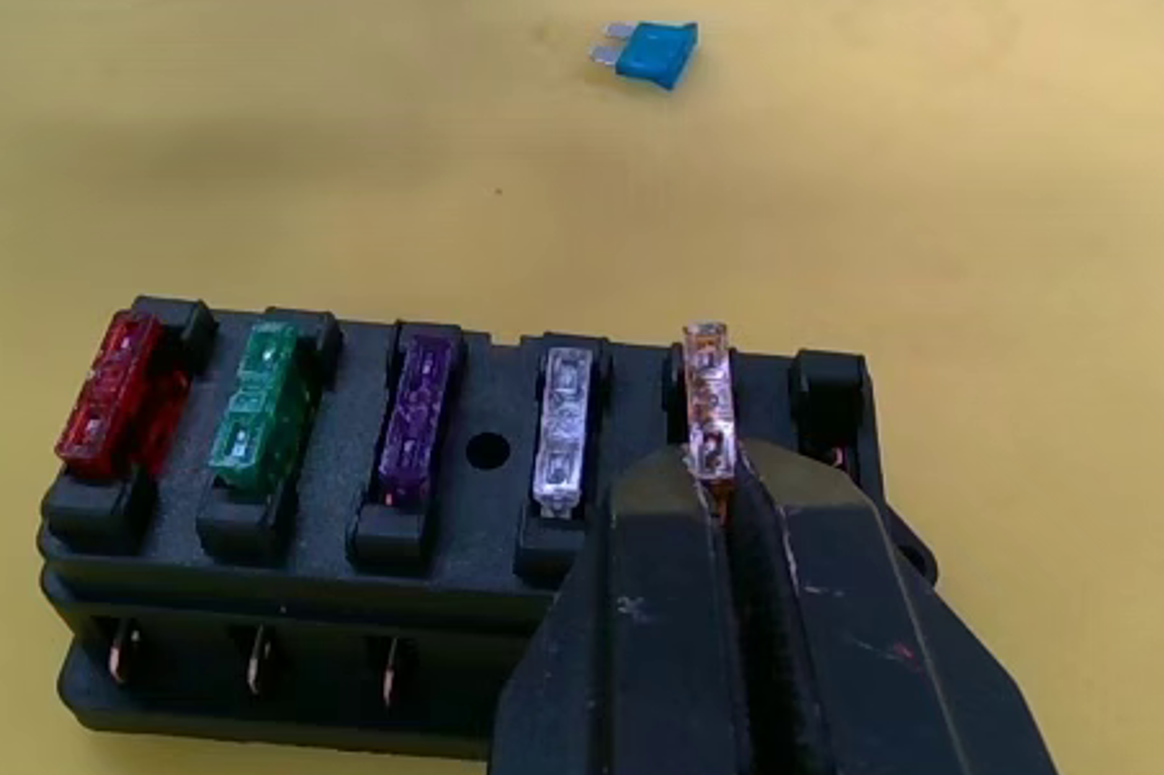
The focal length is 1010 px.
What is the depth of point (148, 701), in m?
0.11
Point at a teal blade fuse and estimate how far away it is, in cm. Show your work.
Position in the image: (657, 50)
Opposite edges: (591, 56), (688, 56)
Apparent size = 688 - 591 = 97 px
Real size ~ 1.9 cm
Depth = focal length * real size / apparent size = 1010 * 1.9 / 97 = 19.8 cm
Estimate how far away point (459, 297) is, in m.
0.16
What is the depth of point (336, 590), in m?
0.11
